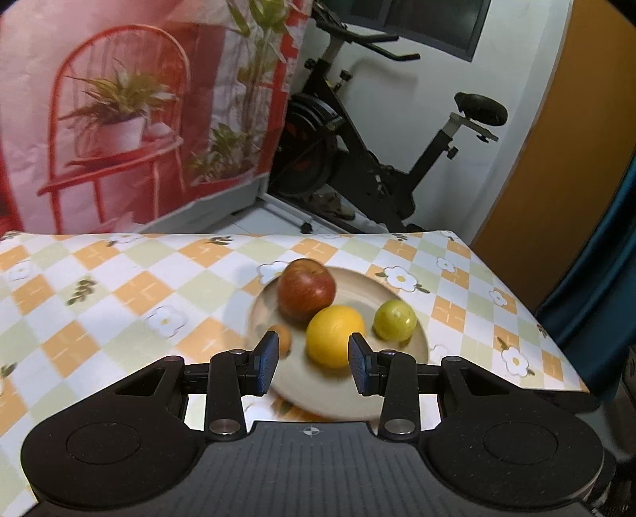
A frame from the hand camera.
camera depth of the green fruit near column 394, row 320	12.3 in
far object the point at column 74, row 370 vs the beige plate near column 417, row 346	the beige plate near column 417, row 346
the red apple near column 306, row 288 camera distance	11.6 in
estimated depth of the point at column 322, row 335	10.3 in
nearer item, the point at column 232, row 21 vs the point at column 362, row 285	the point at column 362, row 285
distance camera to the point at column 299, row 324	12.6 in
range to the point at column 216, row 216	45.2 in
